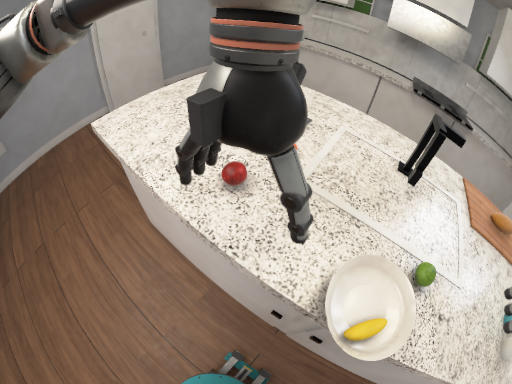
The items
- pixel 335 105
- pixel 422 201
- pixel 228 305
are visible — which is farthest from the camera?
pixel 228 305

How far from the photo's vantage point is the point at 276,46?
96 mm

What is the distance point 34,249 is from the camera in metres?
1.144

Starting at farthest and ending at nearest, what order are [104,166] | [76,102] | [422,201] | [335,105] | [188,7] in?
[188,7] > [76,102] > [104,166] > [335,105] > [422,201]

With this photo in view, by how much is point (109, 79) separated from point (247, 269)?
3.338 metres

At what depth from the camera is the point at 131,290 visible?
117.2cm

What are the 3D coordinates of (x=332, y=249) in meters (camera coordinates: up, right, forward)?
(-0.152, 0.202, 0.520)

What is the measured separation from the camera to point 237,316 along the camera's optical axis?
117.0cm

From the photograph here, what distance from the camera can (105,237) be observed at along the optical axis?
54.74 inches

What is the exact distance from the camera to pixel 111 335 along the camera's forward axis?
0.934 meters

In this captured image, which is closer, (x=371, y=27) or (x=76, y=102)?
(x=76, y=102)

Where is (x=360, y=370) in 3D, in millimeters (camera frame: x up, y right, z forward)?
(-954, 558, 741)

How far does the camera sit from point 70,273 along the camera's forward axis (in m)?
1.128

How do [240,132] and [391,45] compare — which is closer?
[240,132]

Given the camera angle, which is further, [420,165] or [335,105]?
[335,105]

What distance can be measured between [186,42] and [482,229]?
4.502 m

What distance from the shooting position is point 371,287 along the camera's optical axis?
1.457ft

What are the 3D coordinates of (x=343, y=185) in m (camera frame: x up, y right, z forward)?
(0.022, 0.299, 0.678)

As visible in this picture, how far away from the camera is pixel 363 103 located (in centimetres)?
276.5

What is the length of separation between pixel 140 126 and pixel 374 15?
383.0cm

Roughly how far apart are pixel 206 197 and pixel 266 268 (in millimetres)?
263

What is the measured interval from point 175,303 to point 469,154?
3.997m

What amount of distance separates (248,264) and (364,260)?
0.288m
